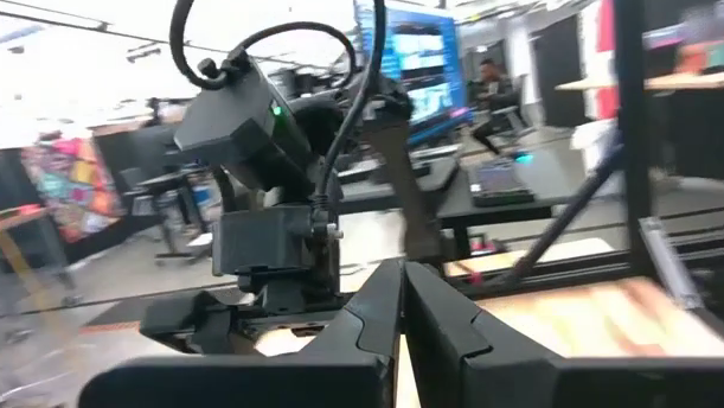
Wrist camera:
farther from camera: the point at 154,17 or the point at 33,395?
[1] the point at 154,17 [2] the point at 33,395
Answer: [1]
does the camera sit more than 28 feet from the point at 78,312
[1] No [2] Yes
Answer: [1]
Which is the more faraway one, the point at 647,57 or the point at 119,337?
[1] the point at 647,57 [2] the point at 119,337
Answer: [2]
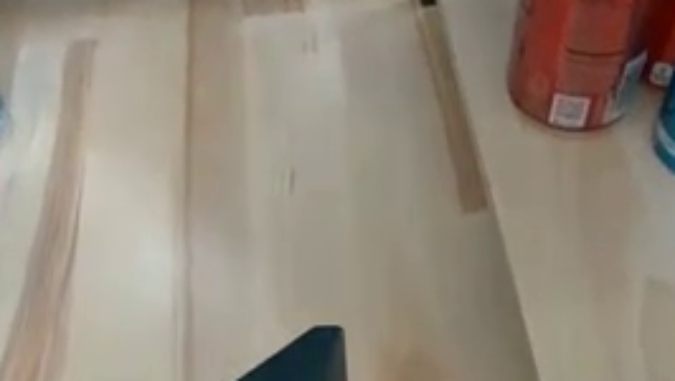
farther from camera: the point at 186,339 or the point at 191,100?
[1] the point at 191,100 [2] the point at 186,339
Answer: [1]
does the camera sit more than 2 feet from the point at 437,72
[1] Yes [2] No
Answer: [2]
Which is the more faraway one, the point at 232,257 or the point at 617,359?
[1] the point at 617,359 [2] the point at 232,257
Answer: [2]
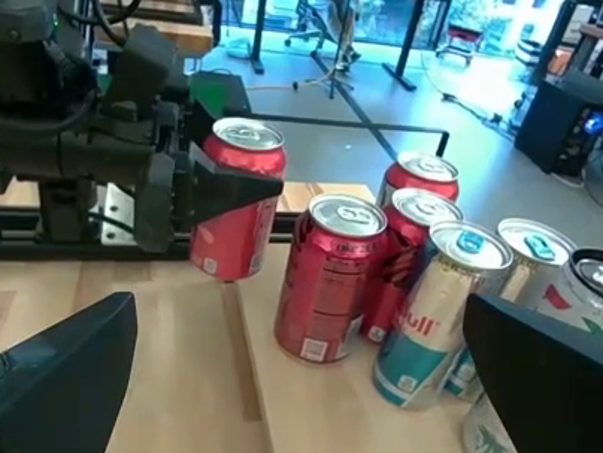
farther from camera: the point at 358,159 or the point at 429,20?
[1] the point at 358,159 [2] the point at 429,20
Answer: [2]
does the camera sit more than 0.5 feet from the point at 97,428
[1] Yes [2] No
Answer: [2]
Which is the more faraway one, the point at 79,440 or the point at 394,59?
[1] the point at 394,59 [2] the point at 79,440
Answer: [1]
